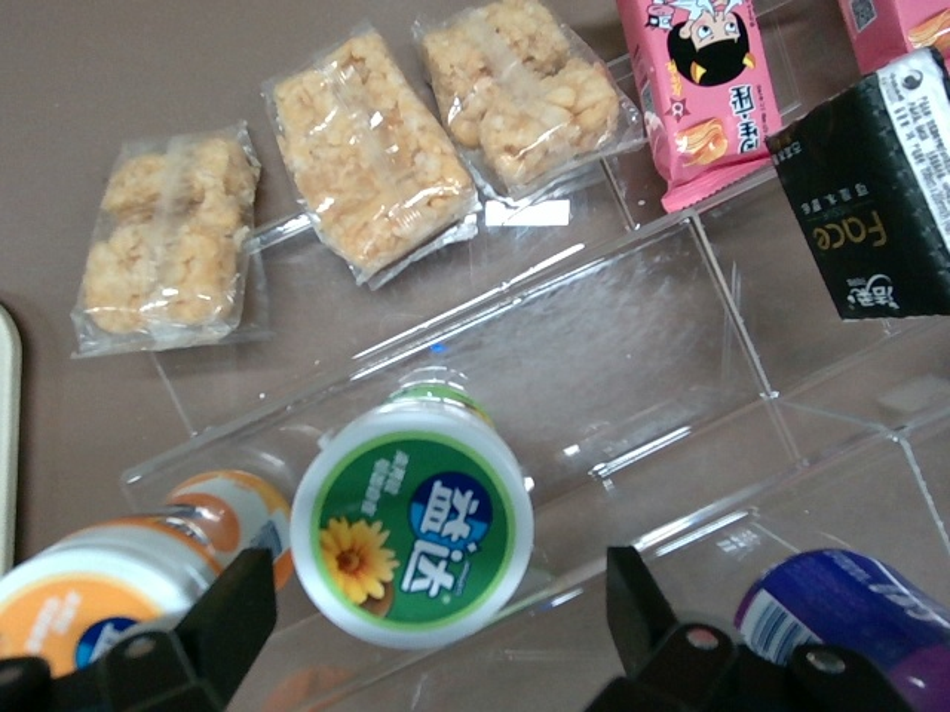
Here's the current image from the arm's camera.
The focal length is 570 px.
Is the small black packet right of the gripper or left of it?
a. left
b. right
b.

Estimate how much forward motion is left before the fingertips come level with the small black packet.
25 millimeters

